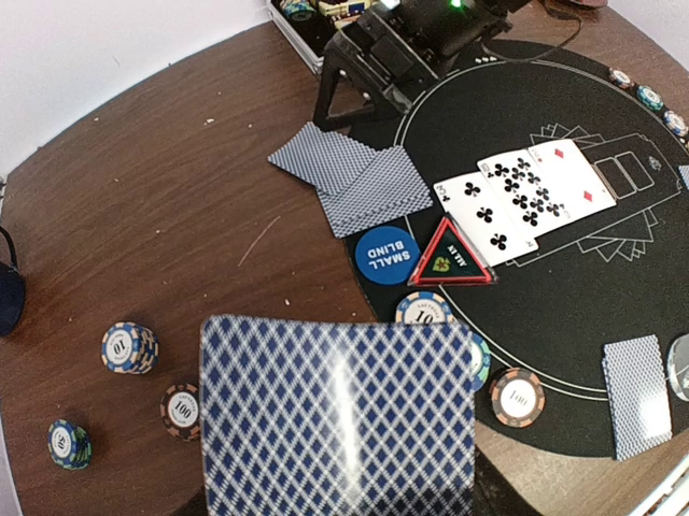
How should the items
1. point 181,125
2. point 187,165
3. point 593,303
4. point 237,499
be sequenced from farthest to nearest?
1. point 181,125
2. point 187,165
3. point 593,303
4. point 237,499

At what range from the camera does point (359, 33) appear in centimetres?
19.2

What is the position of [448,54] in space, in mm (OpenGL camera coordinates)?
(63, 142, -207)

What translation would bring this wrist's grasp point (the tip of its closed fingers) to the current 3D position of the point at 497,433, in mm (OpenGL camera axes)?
(100, -62, -129)

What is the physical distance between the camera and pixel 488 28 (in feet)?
0.602

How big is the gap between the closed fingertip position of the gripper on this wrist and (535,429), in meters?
0.190

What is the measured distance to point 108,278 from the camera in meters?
0.295

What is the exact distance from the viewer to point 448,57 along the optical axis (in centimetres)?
21.1

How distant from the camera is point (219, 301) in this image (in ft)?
0.911

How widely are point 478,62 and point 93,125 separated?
519mm

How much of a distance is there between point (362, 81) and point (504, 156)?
0.169 m

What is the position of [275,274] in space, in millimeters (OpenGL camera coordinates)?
(-62, -5, -283)

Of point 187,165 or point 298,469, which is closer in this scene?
point 298,469

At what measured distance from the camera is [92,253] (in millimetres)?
309

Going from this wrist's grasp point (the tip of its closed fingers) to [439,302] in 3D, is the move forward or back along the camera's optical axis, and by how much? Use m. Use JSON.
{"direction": "forward", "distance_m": 0.158}

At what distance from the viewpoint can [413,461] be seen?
6.9 cm

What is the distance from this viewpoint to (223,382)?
2.69 inches

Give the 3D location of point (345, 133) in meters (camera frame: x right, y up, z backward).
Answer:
(-0.008, 0.130, -0.332)

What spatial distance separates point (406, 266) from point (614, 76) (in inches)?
15.88

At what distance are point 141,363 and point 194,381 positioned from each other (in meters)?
0.046

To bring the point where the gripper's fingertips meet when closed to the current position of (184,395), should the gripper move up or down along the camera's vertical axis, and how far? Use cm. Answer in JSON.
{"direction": "down", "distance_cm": 4.0}

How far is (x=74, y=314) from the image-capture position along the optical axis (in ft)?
0.929

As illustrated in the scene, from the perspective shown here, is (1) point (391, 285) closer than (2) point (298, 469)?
No

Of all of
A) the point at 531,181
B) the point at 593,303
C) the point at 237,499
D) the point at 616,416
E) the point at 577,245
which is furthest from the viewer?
the point at 531,181

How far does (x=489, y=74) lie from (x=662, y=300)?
0.302 meters

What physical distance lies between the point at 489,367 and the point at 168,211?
313 millimetres

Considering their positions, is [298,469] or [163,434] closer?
[298,469]
